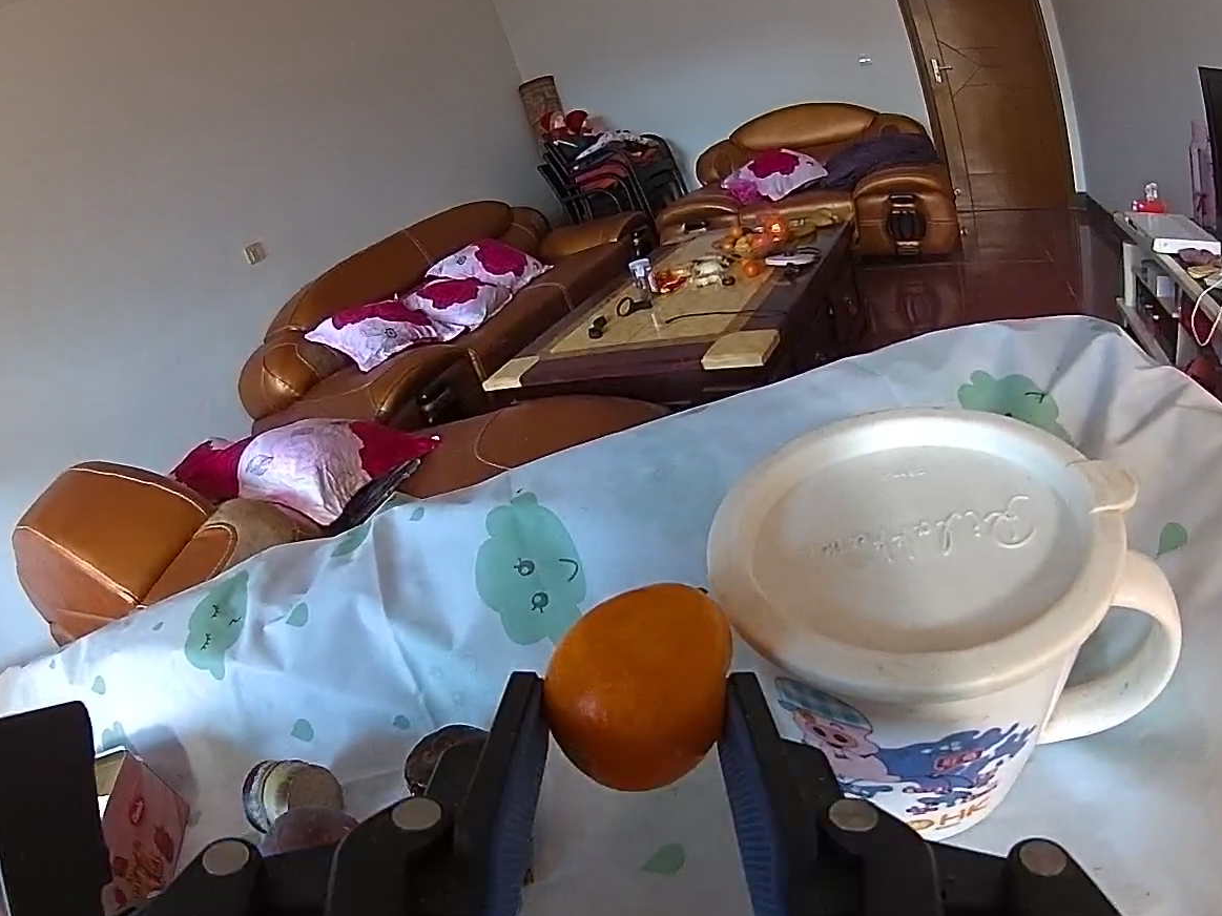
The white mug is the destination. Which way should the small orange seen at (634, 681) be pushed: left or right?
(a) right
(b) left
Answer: (a)
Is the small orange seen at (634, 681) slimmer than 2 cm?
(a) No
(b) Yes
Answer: (a)
